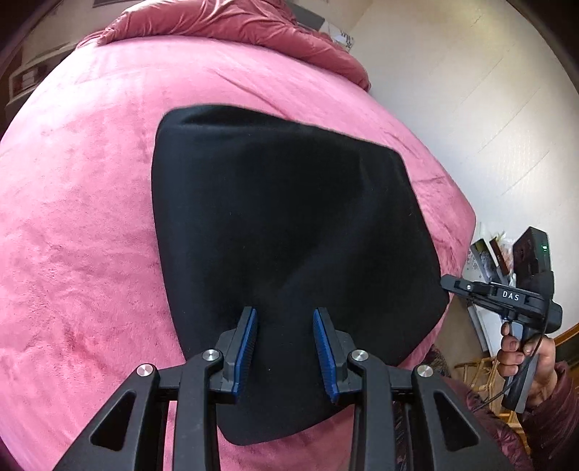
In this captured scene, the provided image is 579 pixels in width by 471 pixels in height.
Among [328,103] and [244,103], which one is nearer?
[244,103]

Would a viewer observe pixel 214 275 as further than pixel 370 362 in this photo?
Yes

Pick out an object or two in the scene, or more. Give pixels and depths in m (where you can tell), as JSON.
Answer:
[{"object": "white wall", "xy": [470, 108]}, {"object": "crumpled pink duvet", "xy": [224, 21]}, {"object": "pink bed cover", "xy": [79, 217]}, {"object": "black pants", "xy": [282, 225], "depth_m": 0.160}]

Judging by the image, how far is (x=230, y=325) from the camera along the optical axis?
5.05 inches

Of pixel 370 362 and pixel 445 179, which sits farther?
pixel 445 179

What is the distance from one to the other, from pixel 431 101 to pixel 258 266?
2.039 metres

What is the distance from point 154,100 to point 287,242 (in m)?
0.321

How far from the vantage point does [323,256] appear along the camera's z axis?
0.548ft

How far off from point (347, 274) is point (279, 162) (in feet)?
0.348

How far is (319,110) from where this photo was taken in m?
0.454

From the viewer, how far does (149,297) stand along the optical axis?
0.490 feet

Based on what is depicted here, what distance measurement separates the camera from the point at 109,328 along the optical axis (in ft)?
0.405

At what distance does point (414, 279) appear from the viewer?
0.662 feet

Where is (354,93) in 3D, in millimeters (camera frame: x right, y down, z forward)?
(349, -788, 846)

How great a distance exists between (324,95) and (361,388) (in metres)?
0.749

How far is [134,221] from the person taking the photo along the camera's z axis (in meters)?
0.164

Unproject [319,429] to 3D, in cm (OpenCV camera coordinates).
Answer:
(3.2, 15.9, 15.3)

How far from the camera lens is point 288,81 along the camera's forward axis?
50.0 cm
